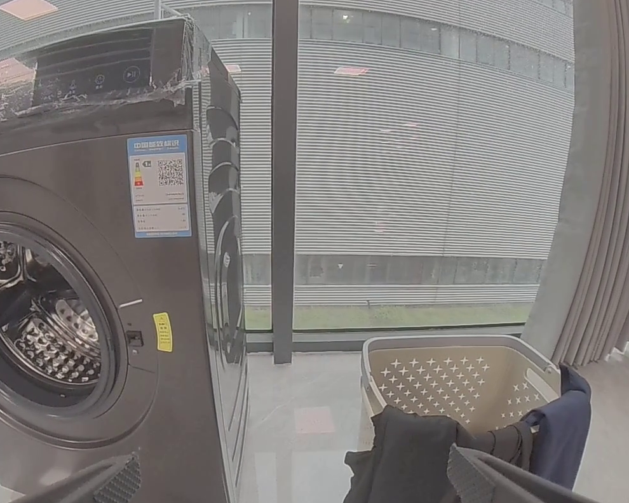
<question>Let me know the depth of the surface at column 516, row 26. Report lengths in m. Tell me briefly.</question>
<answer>Somewhere near 1.016 m.</answer>
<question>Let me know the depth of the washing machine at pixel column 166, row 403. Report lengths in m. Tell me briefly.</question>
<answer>Somewhere near 0.403 m.</answer>
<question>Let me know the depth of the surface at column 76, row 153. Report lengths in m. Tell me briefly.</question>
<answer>Somewhere near 0.309 m.</answer>
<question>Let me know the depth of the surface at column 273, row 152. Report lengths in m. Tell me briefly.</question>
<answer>Somewhere near 0.945 m.</answer>
